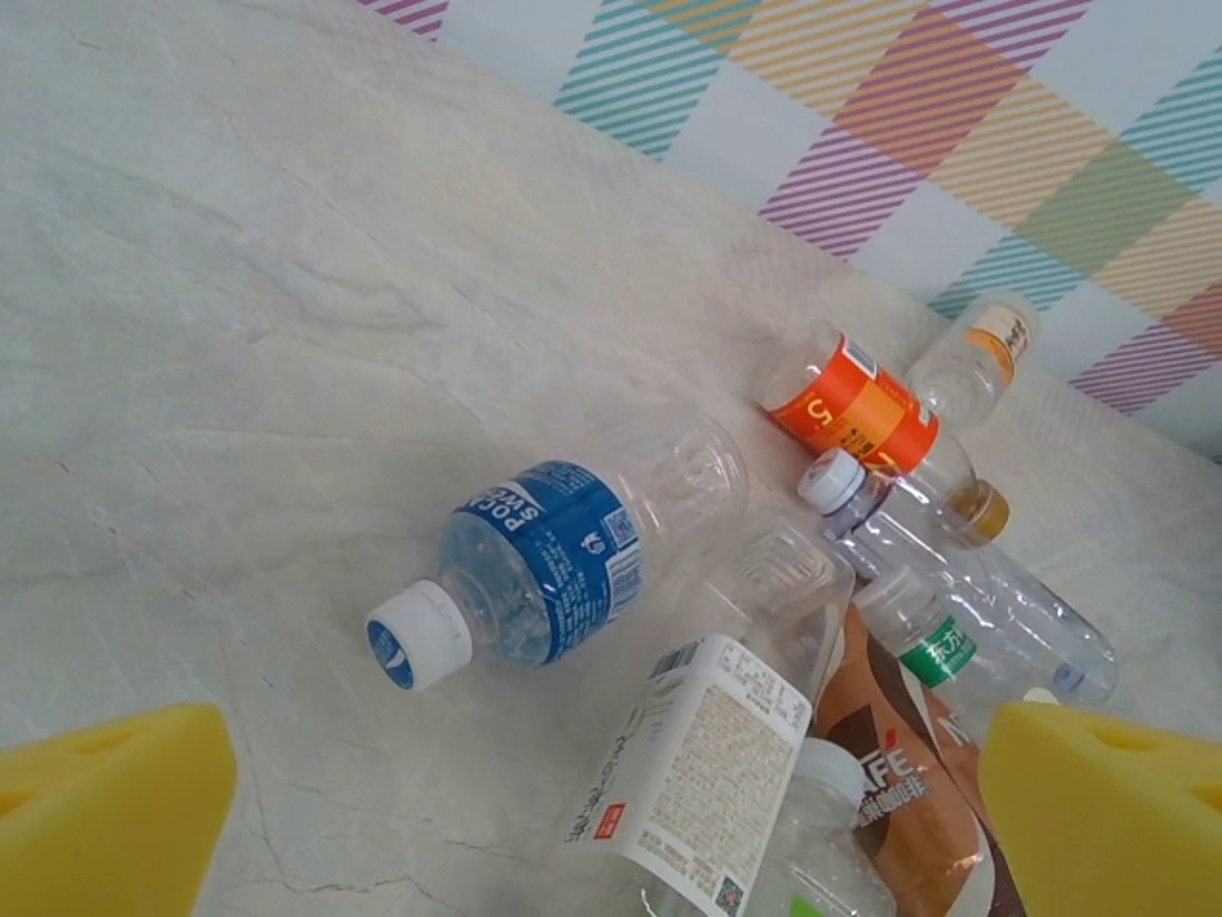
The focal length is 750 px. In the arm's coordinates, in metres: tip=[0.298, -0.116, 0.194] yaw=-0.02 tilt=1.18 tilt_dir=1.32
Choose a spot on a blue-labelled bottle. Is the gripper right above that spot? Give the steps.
Blue-labelled bottle: at (547, 564)
Going straight down, the gripper lands at: (310, 913)
Offset right in the image ≈ 0.039 m
Offset up in the image ≈ 0.092 m
Image right, in the arm's axes = (cos(yaw), sin(yaw)) = (cos(-0.02), sin(-0.02)) = (1.000, -0.020)
Image up, in the arm's axes = (-sin(yaw), cos(yaw)) = (0.020, 1.000)
Move = offset right * image right + offset up * image up = 0.039 * (1.000, -0.020) + 0.092 * (0.020, 1.000) = (0.041, 0.091) m
New position = tip + move = (0.298, -0.116) + (0.041, 0.091) = (0.339, -0.025) m
Distance to move = sqrt(0.041^2 + 0.091^2) = 0.100 m
Lined up (within 0.02 m)? 0.100 >= 0.02, so no
